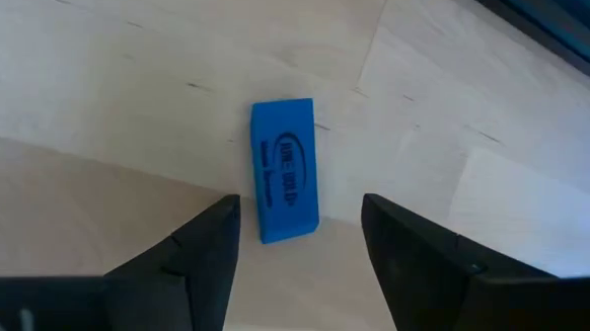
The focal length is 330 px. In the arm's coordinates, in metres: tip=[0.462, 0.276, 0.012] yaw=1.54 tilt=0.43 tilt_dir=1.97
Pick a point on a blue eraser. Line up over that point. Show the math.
Blue eraser: at (282, 126)
Where the gripper would land: (295, 208)
Error right in the picture ≈ -0.006 m
Error up in the picture ≈ 0.029 m
Picture right, in the arm's axes = (cos(yaw), sin(yaw)) = (cos(1.54), sin(1.54)) = (0.031, 1.000)
Picture up, in the arm's axes = (-sin(yaw), cos(yaw)) = (-1.000, 0.031)
Move = error right × picture right + error up × picture up = -0.006 × (0.031, 1.000) + 0.029 × (-1.000, 0.031) = (-0.029, -0.005) m
New position = tip + move = (0.462, 0.276) + (-0.029, -0.005) = (0.433, 0.271) m
Length of the move = √((-0.029)² + (-0.005)²) = 0.029 m
Lined up to begin with (within 0.02 m)? 0.029 ≥ 0.02, so no
